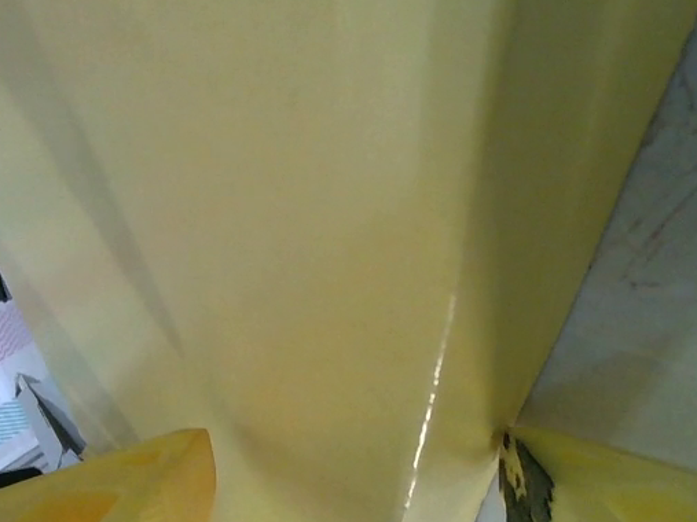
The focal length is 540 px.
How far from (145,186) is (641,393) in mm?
82

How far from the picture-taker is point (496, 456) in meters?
0.095

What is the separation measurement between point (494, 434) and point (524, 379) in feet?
0.034

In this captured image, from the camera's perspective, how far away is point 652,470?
0.240 ft

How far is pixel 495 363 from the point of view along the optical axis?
7.2cm

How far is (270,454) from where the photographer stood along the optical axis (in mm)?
99

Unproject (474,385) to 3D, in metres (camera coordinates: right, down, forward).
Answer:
(0.017, 0.017, 0.072)

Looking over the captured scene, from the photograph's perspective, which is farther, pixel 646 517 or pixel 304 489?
pixel 304 489

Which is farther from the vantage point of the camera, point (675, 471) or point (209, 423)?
point (209, 423)

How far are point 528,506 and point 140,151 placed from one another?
79 mm

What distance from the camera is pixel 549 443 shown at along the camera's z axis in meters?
0.082

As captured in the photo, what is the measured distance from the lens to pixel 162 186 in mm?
84

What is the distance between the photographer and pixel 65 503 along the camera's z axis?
0.234ft

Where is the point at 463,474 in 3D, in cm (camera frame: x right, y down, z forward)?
(1.9, 3.5, 8.9)

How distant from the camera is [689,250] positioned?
0.064 meters

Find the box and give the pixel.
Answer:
[326,171]

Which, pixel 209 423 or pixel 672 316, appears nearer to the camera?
pixel 672 316

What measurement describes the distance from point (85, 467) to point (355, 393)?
0.040 metres
